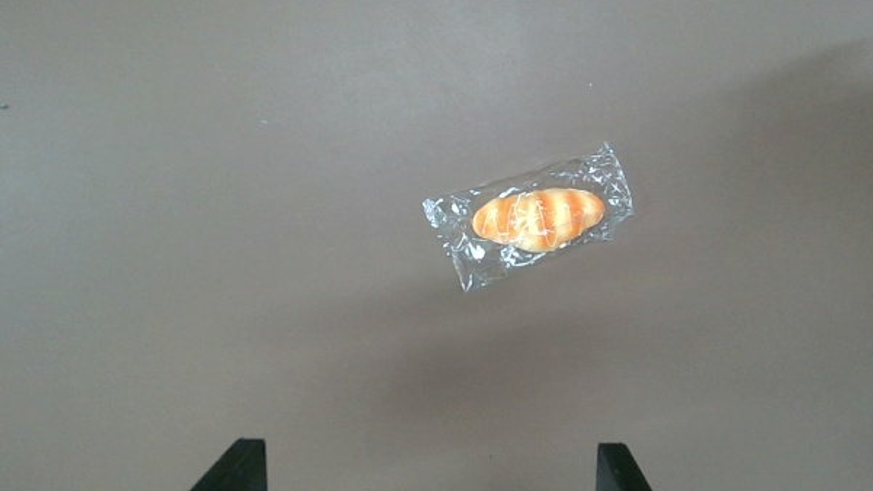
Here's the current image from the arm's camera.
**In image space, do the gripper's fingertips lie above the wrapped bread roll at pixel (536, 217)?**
no

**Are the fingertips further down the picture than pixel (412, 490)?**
no

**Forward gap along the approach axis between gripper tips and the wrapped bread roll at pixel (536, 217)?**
0.418 metres

